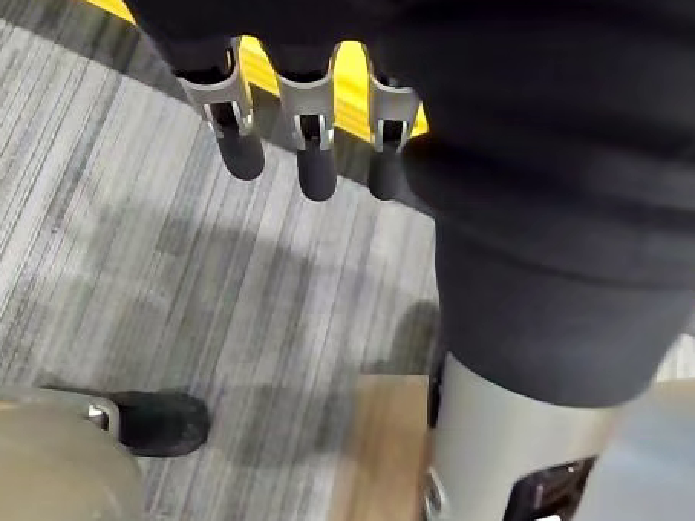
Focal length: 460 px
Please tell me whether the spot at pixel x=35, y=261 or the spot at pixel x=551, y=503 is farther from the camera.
Of the spot at pixel x=35, y=261 and the spot at pixel x=551, y=503, the camera is farther from the spot at pixel x=35, y=261.
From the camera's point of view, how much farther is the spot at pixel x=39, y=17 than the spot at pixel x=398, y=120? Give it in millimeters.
The depth of the spot at pixel x=39, y=17 exceeds that of the spot at pixel x=398, y=120 by 398 mm.
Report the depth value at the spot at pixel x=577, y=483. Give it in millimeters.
The depth of the spot at pixel x=577, y=483 is 97 mm.
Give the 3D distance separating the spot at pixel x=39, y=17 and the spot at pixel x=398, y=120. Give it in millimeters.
The segment joining the spot at pixel x=39, y=17 and the spot at pixel x=398, y=120 has a length of 578 mm.
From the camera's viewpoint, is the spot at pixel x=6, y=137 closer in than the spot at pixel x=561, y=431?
no
